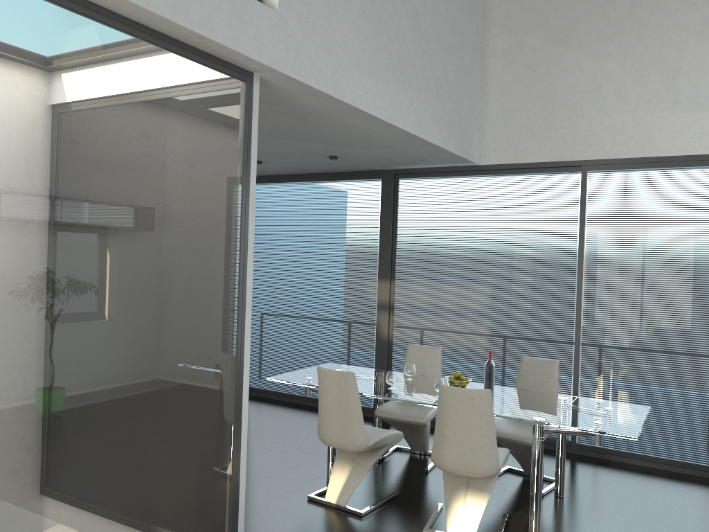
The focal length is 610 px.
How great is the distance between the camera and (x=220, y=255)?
3.16m

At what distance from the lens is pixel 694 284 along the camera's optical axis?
204 inches

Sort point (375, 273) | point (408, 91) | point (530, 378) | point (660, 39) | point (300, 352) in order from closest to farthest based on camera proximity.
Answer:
point (408, 91), point (530, 378), point (660, 39), point (375, 273), point (300, 352)

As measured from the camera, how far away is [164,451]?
2.88 m

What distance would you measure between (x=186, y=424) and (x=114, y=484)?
446 millimetres

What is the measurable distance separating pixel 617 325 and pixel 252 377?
4236mm

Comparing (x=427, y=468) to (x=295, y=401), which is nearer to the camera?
(x=427, y=468)

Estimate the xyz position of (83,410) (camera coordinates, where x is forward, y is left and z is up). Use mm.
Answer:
(2496, 1102, -587)

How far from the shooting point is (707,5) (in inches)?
203

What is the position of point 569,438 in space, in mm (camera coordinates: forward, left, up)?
(5705, -1997, -1605)

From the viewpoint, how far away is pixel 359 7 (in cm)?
398

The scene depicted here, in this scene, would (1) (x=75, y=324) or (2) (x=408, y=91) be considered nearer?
(1) (x=75, y=324)

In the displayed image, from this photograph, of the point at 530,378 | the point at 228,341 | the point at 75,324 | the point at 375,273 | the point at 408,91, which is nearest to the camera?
the point at 75,324

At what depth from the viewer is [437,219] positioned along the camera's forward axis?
6342 millimetres

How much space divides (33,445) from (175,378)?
720 millimetres

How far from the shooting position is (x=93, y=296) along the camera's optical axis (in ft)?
8.25

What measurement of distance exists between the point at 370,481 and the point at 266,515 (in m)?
1.00

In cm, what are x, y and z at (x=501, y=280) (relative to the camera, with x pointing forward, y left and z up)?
(601, -144, -15)

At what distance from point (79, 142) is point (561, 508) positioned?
3884 millimetres

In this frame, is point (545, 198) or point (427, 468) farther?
point (545, 198)

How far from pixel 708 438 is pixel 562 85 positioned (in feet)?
11.0

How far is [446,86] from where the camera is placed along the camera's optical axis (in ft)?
17.5

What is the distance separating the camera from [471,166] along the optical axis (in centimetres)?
617
